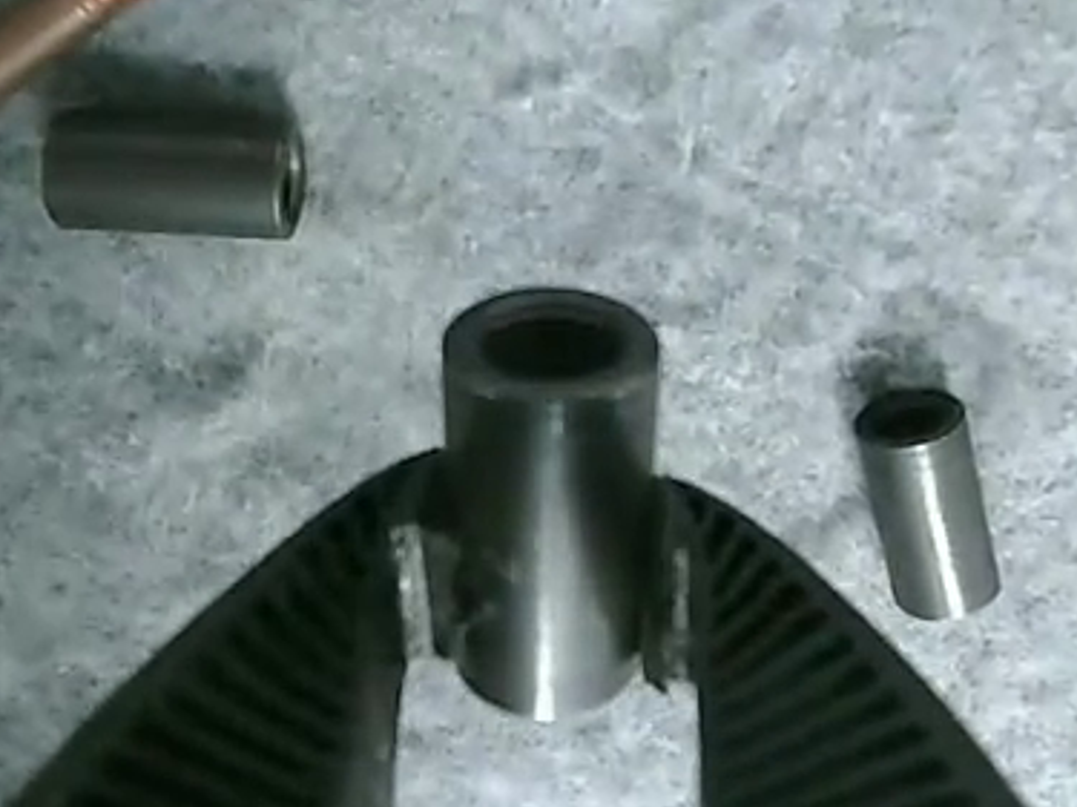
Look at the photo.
Question: Which border of the frame, left or right, lies nearest the smaller sleeve near 926,498?
Answer: right

Question: Is it untrue that the copper bolt near 38,35 is not right of the dark sleeve near 547,437?
Answer: no

Question: Moving straight at a fixed speed, which of the dark sleeve near 547,437 or the copper bolt near 38,35 would take the camera fewer seconds to touch?
Answer: the dark sleeve

Question: Using pixel coordinates with the origin at the top-left corner, does the dark sleeve near 547,437 have a larger x value than the smaller sleeve near 926,498?
Answer: no

Question: Turning the image 90 degrees counterclockwise, in which half would the copper bolt near 38,35 land, top or bottom?
Answer: bottom

Question: If a radar at the camera scanned the scene, which of the dark sleeve near 547,437 or the smaller sleeve near 926,498 would give the longer echo delay?
Answer: the smaller sleeve

